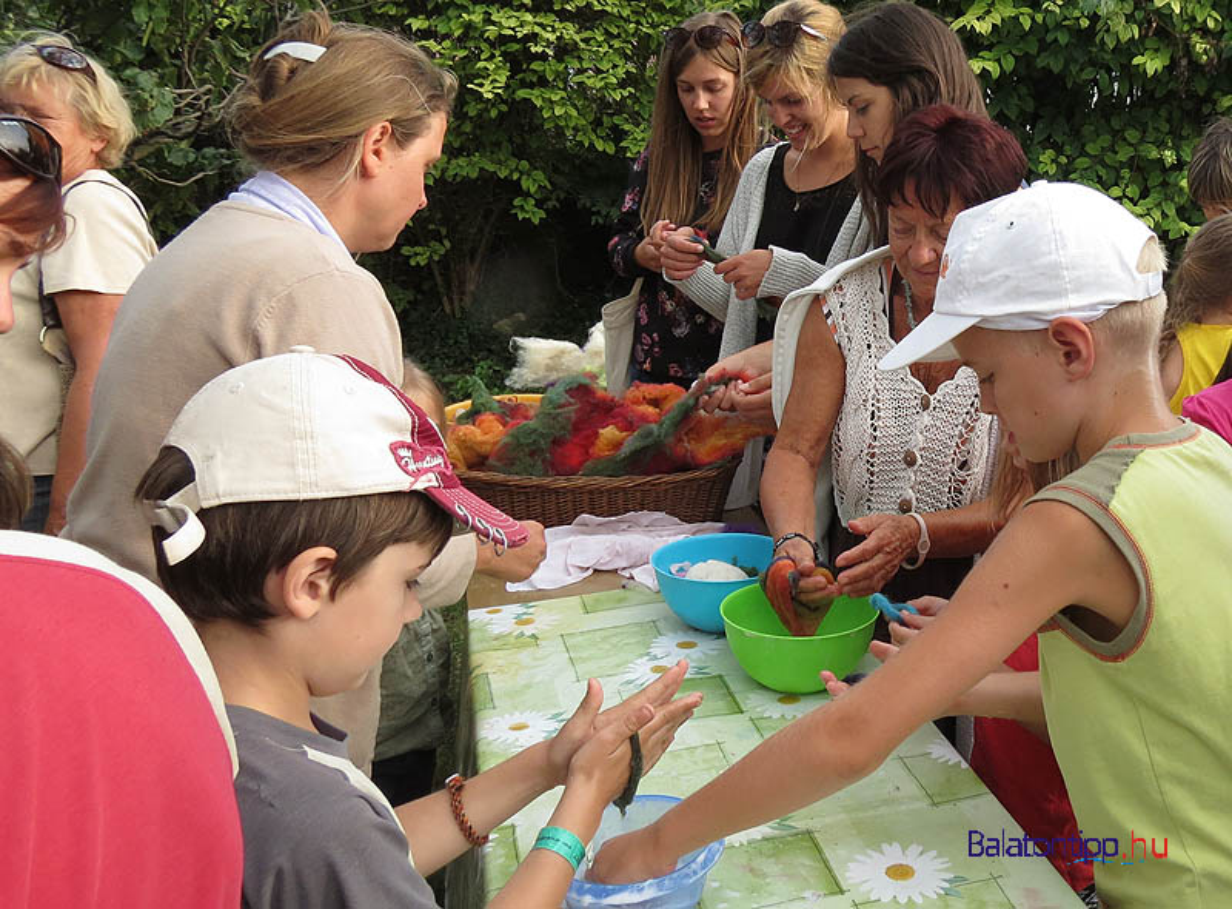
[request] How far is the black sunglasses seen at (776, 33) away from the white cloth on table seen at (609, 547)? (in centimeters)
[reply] 81.7cm
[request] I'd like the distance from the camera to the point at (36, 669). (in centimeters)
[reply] 103.2cm
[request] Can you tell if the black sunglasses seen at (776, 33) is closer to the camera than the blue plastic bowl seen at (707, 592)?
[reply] No
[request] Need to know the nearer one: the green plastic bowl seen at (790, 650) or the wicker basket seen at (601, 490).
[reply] The green plastic bowl
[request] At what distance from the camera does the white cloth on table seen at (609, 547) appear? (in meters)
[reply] 2.082m
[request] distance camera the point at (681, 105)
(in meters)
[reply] 2.590m
